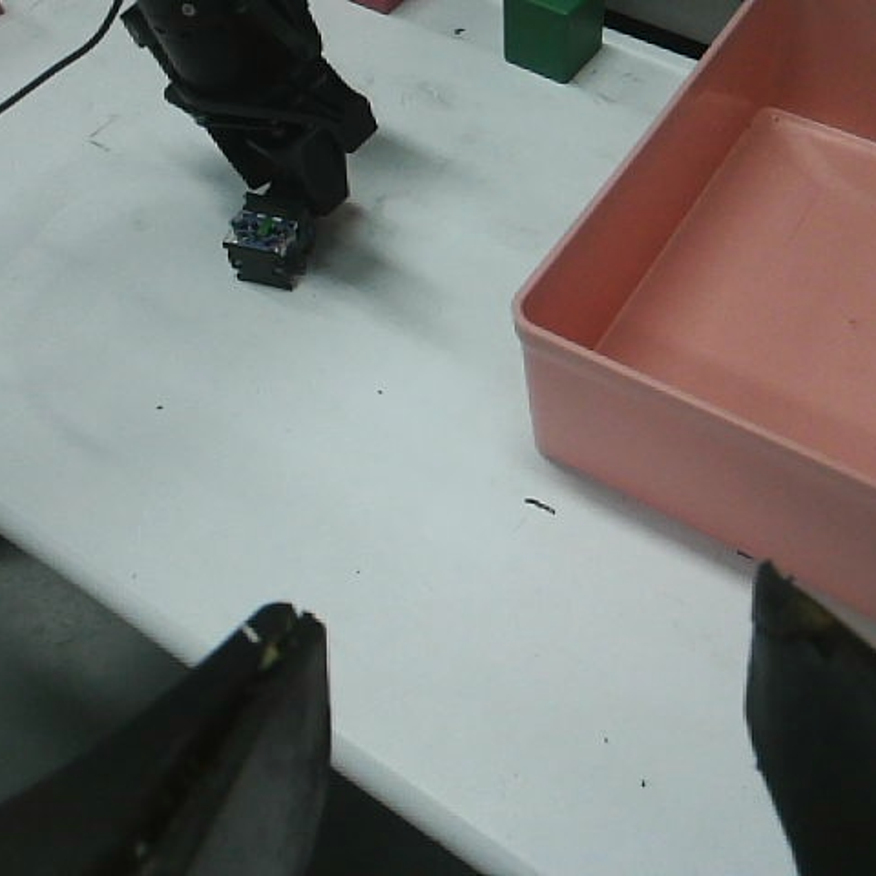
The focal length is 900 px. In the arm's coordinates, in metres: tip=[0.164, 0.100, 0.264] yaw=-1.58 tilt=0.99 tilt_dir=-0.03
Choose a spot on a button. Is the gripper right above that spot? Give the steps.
Button: at (267, 243)
Going straight down, the gripper lands: below the image
Offset right in the image ~ -0.128 m
Offset up in the image ~ 0.306 m
Image right, in the arm's axes = (cos(yaw), sin(yaw)) = (cos(-1.58), sin(-1.58)) = (-0.009, -1.000)
Image up, in the arm's axes = (-sin(yaw), cos(yaw)) = (1.000, -0.009)
Move = offset right * image right + offset up * image up = -0.128 * (-0.009, -1.000) + 0.306 * (1.000, -0.009) = (0.307, 0.125) m
Target = tip + move = (0.164, 0.100) + (0.307, 0.125) = (0.471, 0.225) m
Length of the move = sqrt(0.307**2 + 0.125**2) = 0.331 m
Lined up (within 0.02 m)? 0.331 >= 0.02, so no
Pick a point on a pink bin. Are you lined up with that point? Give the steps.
Pink bin: at (811, 311)
Going straight down, the gripper lands: below the image
Offset right in the image ~ 0.157 m
Offset up in the image ~ 0.280 m
Image right, in the arm's axes = (cos(yaw), sin(yaw)) = (cos(-1.58), sin(-1.58)) = (-0.009, -1.000)
Image up, in the arm's axes = (-sin(yaw), cos(yaw)) = (1.000, -0.009)
Move = offset right * image right + offset up * image up = 0.157 * (-0.009, -1.000) + 0.280 * (1.000, -0.009) = (0.279, -0.160) m
Target = tip + move = (0.164, 0.100) + (0.279, -0.160) = (0.443, -0.060) m
Length of the move = sqrt(0.279**2 + (-0.160)**2) = 0.322 m
Lined up (within 0.02 m)? 0.322 >= 0.02, so no
